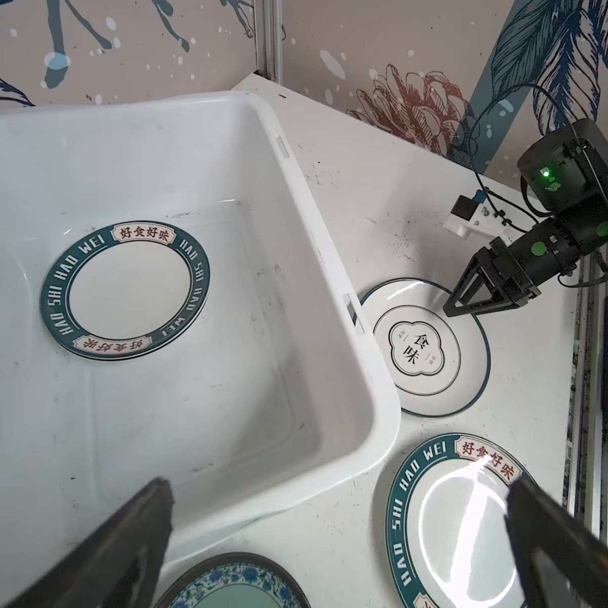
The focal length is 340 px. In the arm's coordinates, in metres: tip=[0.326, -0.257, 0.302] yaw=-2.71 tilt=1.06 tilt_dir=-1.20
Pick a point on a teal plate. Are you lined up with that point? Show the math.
Teal plate: at (237, 579)
Spot straight below the gripper: (303, 529)
Gap right in the image: about -0.057 m
Gap up in the image: about -0.034 m
Image right, in the arm's axes = (cos(yaw), sin(yaw)) = (cos(-2.71), sin(-2.71)) = (-0.908, -0.418)
Image up, in the arm's axes = (-sin(yaw), cos(yaw)) = (0.418, -0.908)
Move = gap right * image right + gap up * image up = -0.057 * (-0.908, -0.418) + (-0.034) * (0.418, -0.908) = (0.038, 0.055) m
Goal = tip + move = (0.326, -0.257) + (0.038, 0.055) = (0.364, -0.202) m
Distance to move = sqrt(0.038^2 + 0.055^2) = 0.067 m
Lined up (within 0.02 m)? 0.067 >= 0.02, so no
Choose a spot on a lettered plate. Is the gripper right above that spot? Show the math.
Lettered plate: at (433, 347)
Spot straight below the gripper: (303, 529)
Gap right in the image: about 0.162 m
Gap up in the image: about 0.189 m
Image right, in the arm's axes = (cos(yaw), sin(yaw)) = (cos(-2.71), sin(-2.71)) = (-0.908, -0.418)
Image up, in the arm's axes = (-sin(yaw), cos(yaw)) = (0.418, -0.908)
Move = gap right * image right + gap up * image up = 0.162 * (-0.908, -0.418) + 0.189 * (0.418, -0.908) = (-0.068, -0.239) m
Goal = tip + move = (0.326, -0.257) + (-0.068, -0.239) = (0.258, -0.496) m
Distance to move = sqrt((-0.068)^2 + (-0.239)^2) = 0.248 m
Lined up (within 0.02 m)? 0.248 >= 0.02, so no
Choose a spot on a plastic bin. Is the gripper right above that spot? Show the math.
Plastic bin: at (21, 435)
Spot straight below the gripper: (303, 529)
Gap right in the image: about -0.256 m
Gap up in the image: about 0.067 m
Image right, in the arm's axes = (cos(yaw), sin(yaw)) = (cos(-2.71), sin(-2.71)) = (-0.908, -0.418)
Image up, in the arm's axes = (-sin(yaw), cos(yaw)) = (0.418, -0.908)
Move = gap right * image right + gap up * image up = -0.256 * (-0.908, -0.418) + 0.067 * (0.418, -0.908) = (0.260, 0.046) m
Goal = tip + move = (0.326, -0.257) + (0.260, 0.046) = (0.586, -0.211) m
Distance to move = sqrt(0.260^2 + 0.046^2) = 0.264 m
Lined up (within 0.02 m)? 0.264 >= 0.02, so no
